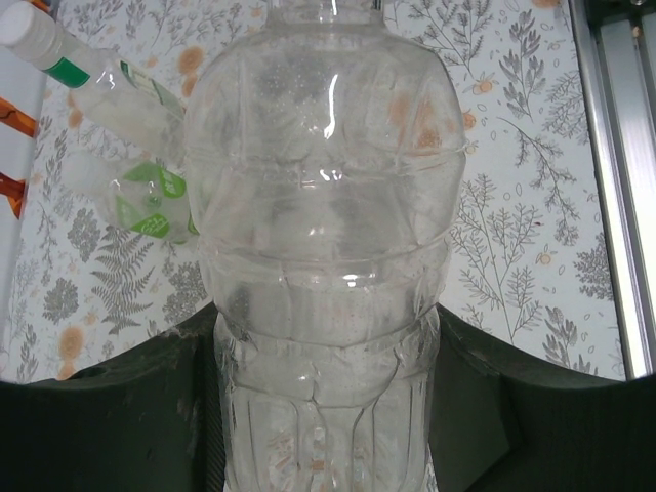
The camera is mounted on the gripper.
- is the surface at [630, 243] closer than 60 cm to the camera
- Yes
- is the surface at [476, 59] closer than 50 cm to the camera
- Yes
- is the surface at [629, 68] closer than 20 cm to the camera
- No
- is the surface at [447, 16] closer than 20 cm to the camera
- No
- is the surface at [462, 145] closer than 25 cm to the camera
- No
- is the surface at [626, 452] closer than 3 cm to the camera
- No
